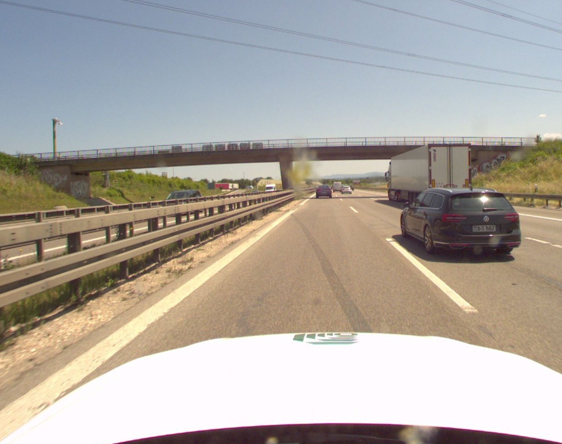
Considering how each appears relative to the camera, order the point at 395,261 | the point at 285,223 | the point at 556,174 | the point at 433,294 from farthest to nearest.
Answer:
the point at 556,174
the point at 285,223
the point at 395,261
the point at 433,294

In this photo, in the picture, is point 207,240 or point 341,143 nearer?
point 207,240

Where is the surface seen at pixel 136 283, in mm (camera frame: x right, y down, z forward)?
(-2380, 991, 7095)

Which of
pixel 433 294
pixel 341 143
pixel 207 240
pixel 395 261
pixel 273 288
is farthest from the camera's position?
pixel 341 143

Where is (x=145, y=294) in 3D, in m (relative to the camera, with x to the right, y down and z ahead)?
(-1.94, 1.03, 6.21)

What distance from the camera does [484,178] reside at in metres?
42.6

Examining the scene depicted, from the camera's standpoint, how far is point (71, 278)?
5.17m

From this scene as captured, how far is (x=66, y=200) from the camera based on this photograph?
163 ft

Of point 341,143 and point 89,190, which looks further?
point 89,190

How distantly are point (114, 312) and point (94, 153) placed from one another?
167 feet

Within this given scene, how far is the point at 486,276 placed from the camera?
20.7ft

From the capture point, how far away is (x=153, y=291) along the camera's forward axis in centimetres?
656

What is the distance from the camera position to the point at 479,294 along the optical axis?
17.9 feet

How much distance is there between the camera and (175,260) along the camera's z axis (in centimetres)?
917

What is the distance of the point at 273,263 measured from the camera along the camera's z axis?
8.28m

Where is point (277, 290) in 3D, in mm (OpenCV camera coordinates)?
(-17, 996, 6107)

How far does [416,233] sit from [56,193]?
2081 inches

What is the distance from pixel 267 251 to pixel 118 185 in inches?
2633

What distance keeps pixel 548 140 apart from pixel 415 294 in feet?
161

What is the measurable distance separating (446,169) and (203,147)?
45.0 m

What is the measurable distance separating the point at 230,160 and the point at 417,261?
4422 cm

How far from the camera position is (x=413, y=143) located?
46.5 meters

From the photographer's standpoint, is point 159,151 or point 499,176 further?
point 159,151
